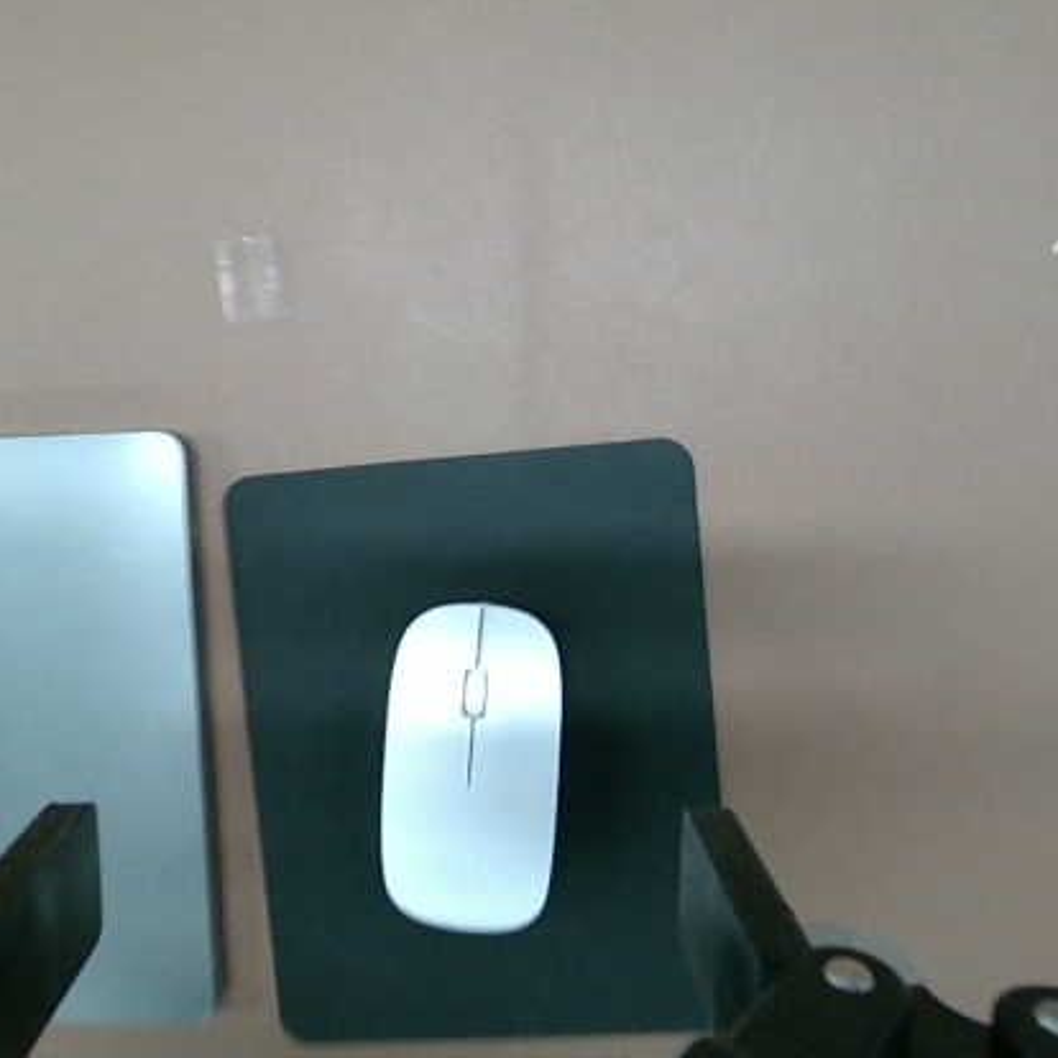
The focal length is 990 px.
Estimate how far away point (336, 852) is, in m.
0.347
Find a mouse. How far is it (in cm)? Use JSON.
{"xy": [474, 711], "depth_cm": 32.1}
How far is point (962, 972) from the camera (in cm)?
33.0
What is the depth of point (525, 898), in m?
0.326
